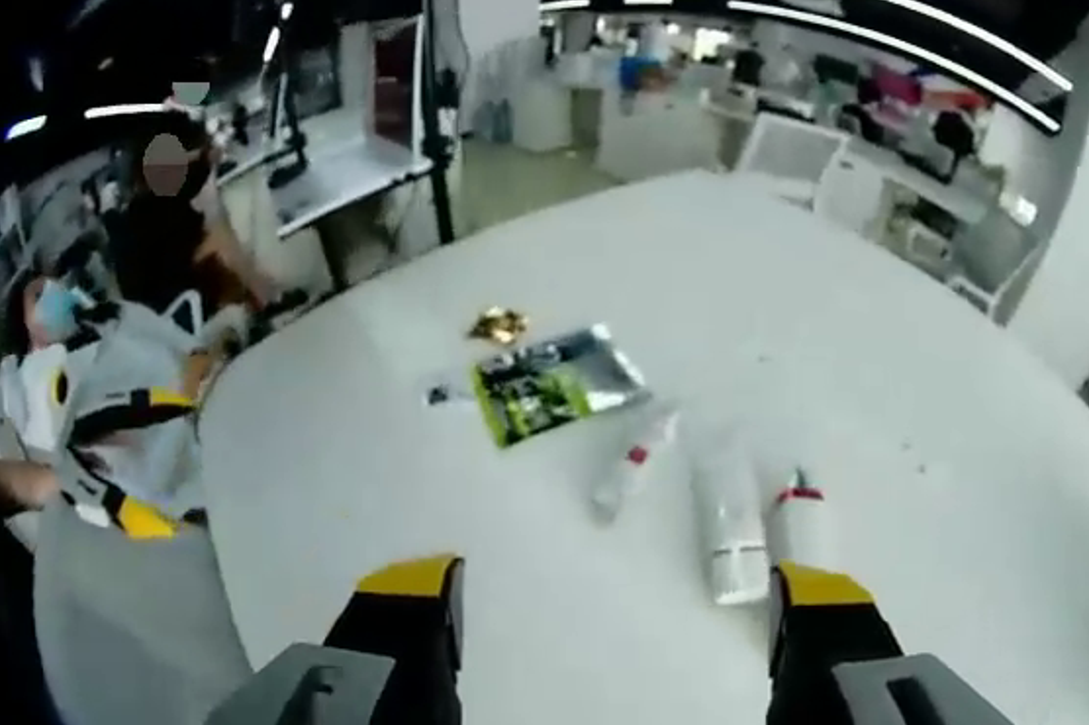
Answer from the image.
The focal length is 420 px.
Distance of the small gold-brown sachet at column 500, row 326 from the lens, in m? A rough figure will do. 0.47
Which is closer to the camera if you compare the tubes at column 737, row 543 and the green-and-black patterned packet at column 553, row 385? tubes
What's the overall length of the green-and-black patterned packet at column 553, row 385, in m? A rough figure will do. 0.16
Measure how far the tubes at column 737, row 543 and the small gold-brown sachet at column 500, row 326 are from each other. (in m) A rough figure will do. 0.34
